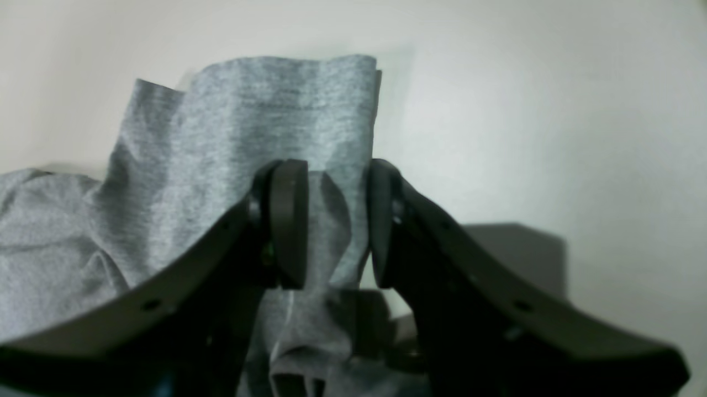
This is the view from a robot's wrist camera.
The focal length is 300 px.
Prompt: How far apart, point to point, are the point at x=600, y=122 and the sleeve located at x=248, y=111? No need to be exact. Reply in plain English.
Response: Roughly 14 cm.

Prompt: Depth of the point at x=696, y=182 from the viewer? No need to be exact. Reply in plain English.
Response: I'd say 10 cm.

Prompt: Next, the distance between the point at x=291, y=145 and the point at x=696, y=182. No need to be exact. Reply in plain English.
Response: It's about 15 cm.

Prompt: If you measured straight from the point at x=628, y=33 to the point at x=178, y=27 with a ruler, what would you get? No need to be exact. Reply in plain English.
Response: I get 22 cm.

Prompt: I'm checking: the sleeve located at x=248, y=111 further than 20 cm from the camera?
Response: No.

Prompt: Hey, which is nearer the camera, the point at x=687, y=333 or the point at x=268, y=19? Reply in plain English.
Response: The point at x=687, y=333 is nearer.

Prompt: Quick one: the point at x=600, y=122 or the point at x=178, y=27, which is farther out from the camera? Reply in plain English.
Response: Farther: the point at x=178, y=27

